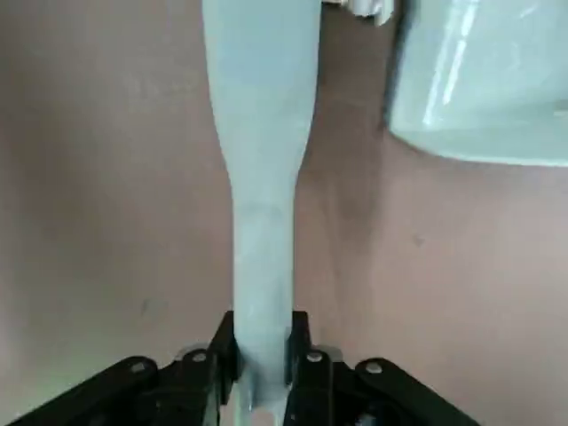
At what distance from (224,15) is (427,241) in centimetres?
17.5

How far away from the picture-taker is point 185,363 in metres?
0.10

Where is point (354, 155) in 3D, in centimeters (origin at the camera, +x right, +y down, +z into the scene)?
(3.9, -3.5, 19.6)

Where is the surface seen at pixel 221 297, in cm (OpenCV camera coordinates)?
(-4.7, 5.8, 25.1)

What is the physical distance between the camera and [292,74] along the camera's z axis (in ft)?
0.37

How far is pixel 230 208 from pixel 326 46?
0.11 m

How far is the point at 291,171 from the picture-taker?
0.13 m

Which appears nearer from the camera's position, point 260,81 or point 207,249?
point 260,81

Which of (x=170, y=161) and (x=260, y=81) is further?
(x=170, y=161)

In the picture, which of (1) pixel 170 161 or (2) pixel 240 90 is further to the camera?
(1) pixel 170 161

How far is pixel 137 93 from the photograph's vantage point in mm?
188

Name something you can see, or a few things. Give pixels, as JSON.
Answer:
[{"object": "paper", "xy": [365, 8]}]

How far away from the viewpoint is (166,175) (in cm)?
20.9

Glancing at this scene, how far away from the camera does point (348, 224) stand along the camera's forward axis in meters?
0.22

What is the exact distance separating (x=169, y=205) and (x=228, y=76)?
0.411 feet

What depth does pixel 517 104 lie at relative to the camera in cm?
17.6

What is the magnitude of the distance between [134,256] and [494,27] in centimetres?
24.8

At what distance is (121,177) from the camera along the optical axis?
8.33 inches
